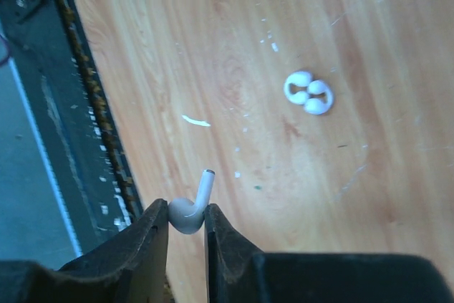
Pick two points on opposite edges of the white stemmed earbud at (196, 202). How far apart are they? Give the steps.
Real size ≈ 2.4 cm
Endpoints: (174, 226), (211, 188)
Size in pixels = √((211 - 174)² + (226 - 188)²) = 53 px
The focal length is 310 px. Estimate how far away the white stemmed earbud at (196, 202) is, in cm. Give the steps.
Depth = focal length · real size / size in pixels = 310 · 2.4 / 53 = 14.0 cm
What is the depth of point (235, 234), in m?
0.099
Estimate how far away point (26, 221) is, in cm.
53.1
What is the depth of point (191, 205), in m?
0.140
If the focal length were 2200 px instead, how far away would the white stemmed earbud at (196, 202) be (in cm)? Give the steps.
Depth = focal length · real size / size in pixels = 2200 · 2.4 / 53 = 99.6 cm
